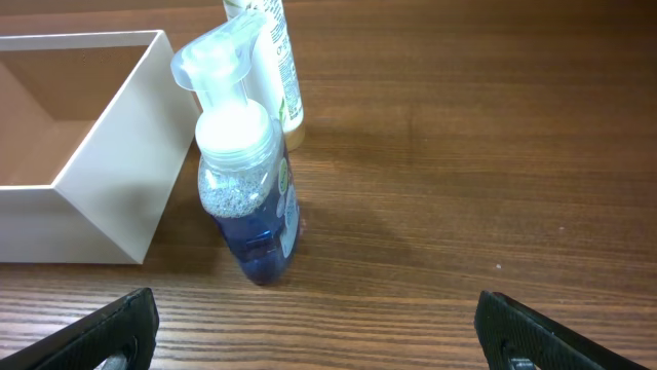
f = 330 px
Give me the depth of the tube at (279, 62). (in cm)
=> It's roughly 26.2cm from the lens.
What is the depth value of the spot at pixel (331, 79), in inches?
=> I'd estimate 16.3in.
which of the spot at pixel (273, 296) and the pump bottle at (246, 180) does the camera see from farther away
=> The spot at pixel (273, 296), I'd say.
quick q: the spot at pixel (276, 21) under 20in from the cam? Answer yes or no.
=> Yes
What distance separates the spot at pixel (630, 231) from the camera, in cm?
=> Depth: 26.2cm.
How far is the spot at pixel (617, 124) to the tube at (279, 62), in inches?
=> Somewhere around 13.5in.
